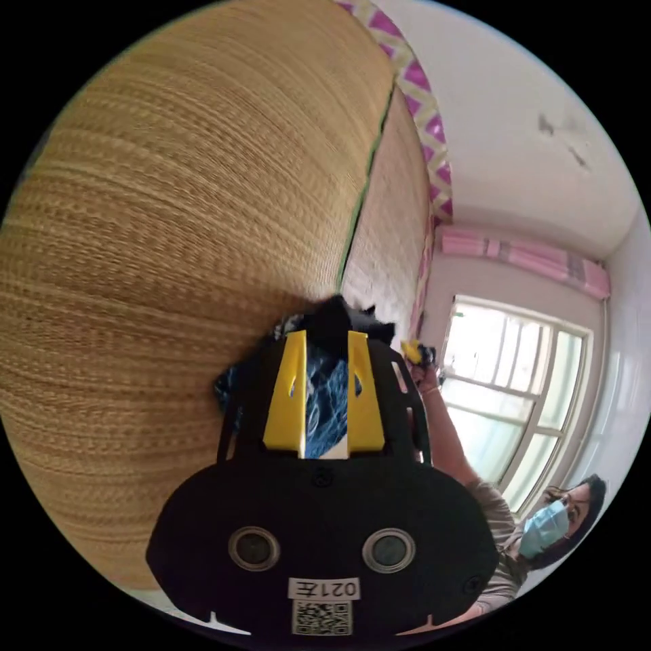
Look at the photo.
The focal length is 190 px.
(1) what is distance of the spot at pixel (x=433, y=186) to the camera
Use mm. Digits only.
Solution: 1319
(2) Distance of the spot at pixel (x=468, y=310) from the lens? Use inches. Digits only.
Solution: 66.4
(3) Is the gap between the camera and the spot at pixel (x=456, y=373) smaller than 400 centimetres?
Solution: yes
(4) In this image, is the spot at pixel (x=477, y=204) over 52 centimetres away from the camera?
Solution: yes
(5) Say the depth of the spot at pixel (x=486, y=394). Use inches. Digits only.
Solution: 60.2
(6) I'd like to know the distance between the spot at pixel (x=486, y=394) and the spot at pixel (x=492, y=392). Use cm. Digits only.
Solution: 7.2
